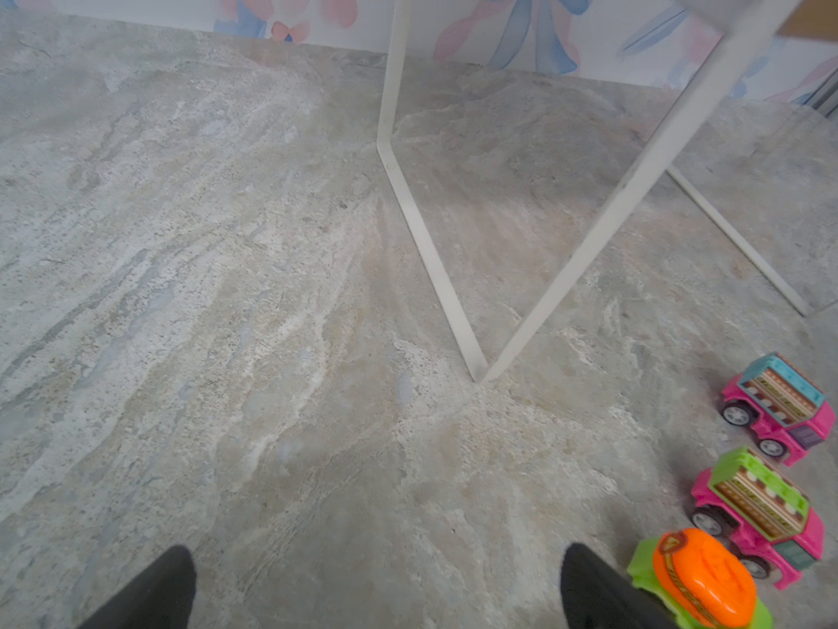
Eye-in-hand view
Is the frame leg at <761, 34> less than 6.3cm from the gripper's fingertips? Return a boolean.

false

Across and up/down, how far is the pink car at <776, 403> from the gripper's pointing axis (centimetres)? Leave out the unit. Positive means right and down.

[21.7, 3.0]

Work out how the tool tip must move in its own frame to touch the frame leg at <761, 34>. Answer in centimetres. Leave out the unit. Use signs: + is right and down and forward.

[8.0, -10.6, 3.5]

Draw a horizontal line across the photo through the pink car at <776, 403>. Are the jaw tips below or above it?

below

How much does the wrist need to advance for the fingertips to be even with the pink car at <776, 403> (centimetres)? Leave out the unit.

10.7

